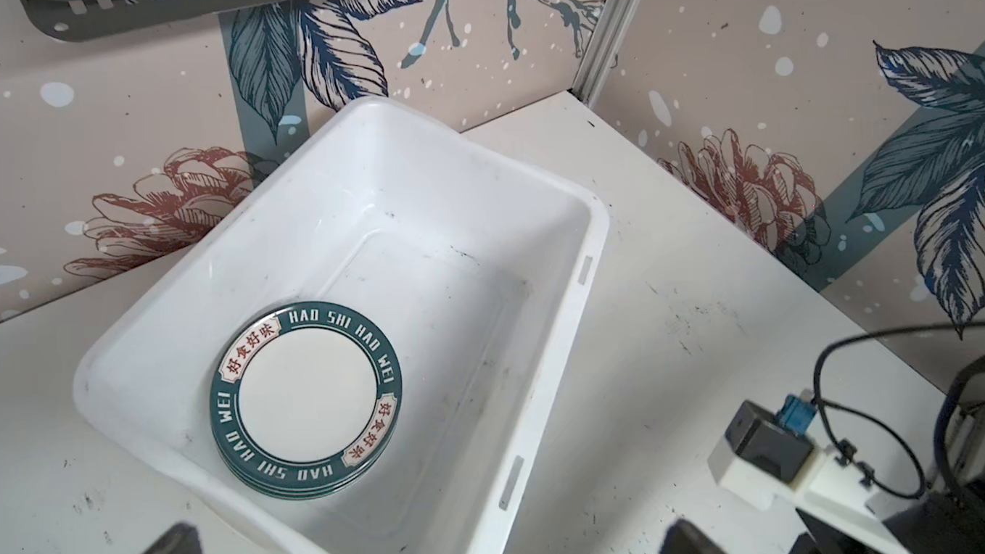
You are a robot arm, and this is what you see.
<question>check: width of the white plastic bin < 0.2 meters? (Y/N)</question>
<answer>N</answer>
<question>distance camera the white plastic bin
(Unit: m)</question>
<answer>Roughly 0.660 meters from the viewpoint.</answer>
